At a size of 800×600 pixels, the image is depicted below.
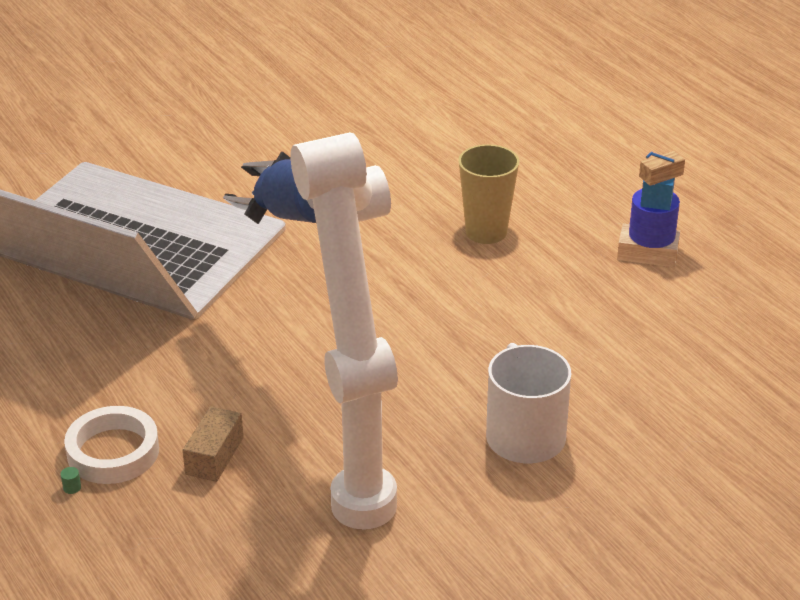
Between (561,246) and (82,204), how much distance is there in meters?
0.645

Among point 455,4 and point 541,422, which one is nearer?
point 541,422

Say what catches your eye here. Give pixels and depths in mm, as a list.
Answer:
- cube (657,195): 2007 mm

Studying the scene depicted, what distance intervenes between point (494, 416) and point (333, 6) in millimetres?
1094

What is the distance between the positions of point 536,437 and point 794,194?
2.169ft

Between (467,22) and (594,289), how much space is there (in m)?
0.730

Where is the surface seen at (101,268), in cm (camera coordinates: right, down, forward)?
(-36.3, -3.8, 194.8)

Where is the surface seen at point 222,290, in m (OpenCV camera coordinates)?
(-0.223, -0.012, 2.015)

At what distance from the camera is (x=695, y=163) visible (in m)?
2.257

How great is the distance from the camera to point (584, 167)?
224.9 centimetres

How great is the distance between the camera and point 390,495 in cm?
168.5

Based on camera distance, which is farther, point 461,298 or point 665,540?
point 461,298

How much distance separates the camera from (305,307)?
1997mm

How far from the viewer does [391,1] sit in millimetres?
2653

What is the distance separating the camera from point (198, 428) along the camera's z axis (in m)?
1.762

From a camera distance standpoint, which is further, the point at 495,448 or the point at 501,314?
the point at 501,314

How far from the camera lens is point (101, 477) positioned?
68.62 inches

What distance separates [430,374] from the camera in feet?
6.211
